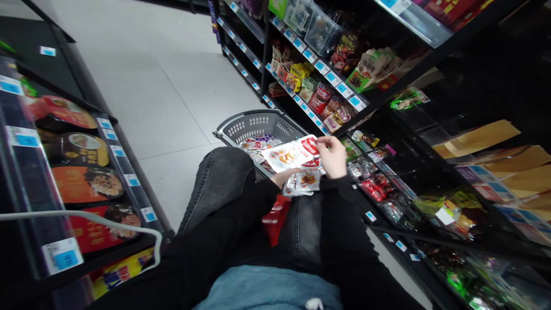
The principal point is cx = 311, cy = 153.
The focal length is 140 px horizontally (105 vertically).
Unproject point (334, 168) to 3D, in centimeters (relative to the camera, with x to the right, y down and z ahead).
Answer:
(4.2, 3.6, 25.8)

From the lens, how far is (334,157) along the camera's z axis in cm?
26.5

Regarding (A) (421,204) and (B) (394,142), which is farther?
(B) (394,142)

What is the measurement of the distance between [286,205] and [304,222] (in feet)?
0.438

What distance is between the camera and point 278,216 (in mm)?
449

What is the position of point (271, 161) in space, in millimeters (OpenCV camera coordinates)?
(-80, 20, 273)

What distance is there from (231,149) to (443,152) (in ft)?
2.333

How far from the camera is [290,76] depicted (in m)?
0.739

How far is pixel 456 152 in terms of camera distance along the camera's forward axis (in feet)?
1.614

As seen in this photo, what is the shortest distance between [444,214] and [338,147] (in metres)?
0.670

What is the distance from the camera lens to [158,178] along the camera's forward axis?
2.521 feet

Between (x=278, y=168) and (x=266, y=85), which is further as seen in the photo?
(x=266, y=85)

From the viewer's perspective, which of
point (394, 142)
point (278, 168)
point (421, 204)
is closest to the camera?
point (278, 168)

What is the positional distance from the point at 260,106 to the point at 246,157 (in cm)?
106.7

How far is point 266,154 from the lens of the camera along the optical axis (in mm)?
278

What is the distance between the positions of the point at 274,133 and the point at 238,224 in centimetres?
77.0

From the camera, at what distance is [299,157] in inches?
11.30

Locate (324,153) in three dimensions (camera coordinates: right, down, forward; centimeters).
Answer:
(2.4, -0.1, 27.3)

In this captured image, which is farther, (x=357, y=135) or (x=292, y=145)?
(x=357, y=135)

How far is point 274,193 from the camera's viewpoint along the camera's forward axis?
33.8 centimetres

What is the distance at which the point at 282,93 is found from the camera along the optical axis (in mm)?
1103

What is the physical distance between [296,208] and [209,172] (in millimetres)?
249

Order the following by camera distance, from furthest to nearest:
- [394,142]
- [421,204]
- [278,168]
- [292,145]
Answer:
[394,142] → [421,204] → [292,145] → [278,168]
